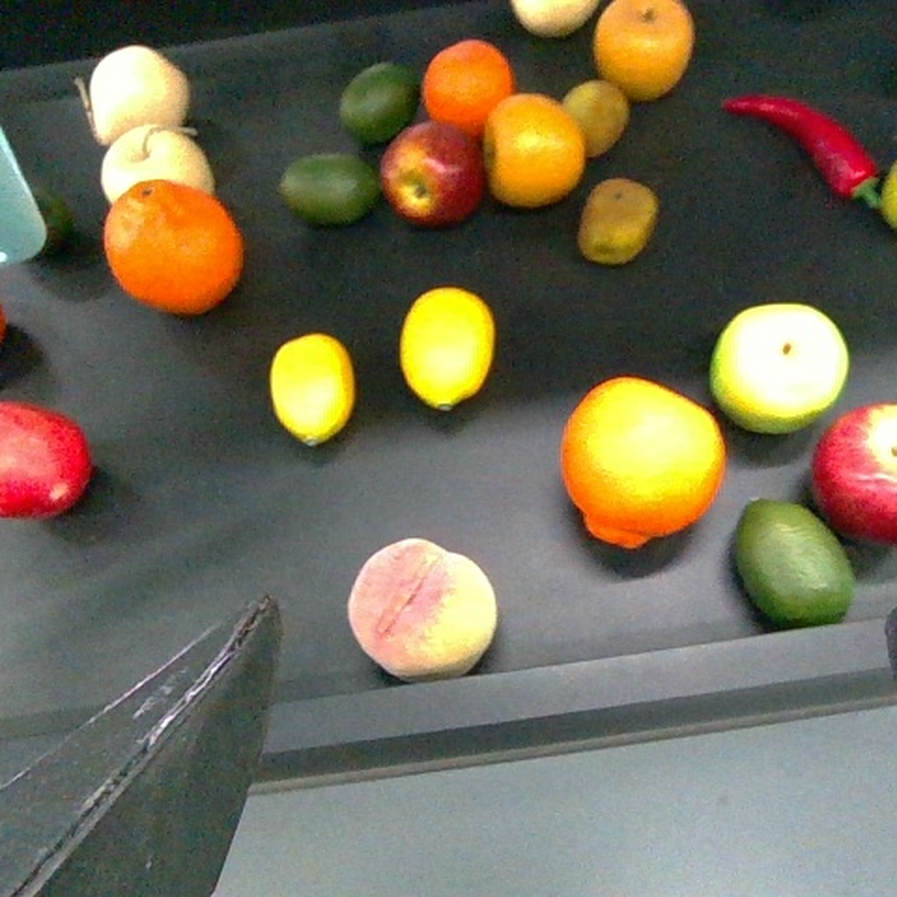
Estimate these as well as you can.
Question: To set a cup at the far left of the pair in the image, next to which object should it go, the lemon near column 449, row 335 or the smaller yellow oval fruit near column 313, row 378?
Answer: the smaller yellow oval fruit

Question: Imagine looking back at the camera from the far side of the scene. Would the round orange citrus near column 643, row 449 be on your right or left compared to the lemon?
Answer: left

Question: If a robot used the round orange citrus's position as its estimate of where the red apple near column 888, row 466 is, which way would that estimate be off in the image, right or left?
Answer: left

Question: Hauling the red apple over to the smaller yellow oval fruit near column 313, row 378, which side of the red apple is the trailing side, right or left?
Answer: right

